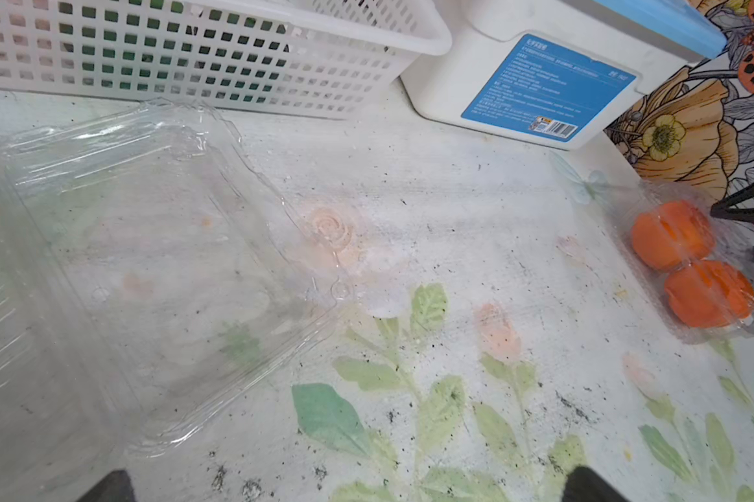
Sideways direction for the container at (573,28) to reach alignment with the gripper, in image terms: left.
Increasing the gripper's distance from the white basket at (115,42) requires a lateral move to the right.
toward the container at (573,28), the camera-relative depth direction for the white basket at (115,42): farther
